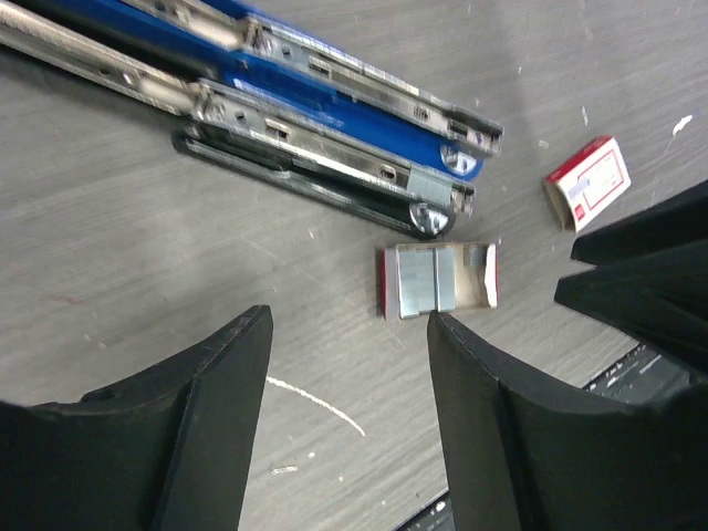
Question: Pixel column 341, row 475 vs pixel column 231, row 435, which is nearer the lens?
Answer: pixel column 231, row 435

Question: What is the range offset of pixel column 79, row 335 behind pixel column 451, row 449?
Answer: 2.5 inches

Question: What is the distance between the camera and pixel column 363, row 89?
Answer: 7.9 inches

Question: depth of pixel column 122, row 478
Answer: 2.3 inches

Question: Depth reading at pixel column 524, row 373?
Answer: 3.5 inches

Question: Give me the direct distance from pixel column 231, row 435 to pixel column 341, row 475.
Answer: 5.8 inches

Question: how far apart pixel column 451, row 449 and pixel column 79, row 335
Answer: 6.0 inches

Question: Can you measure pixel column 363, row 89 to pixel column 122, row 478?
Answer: 7.3 inches

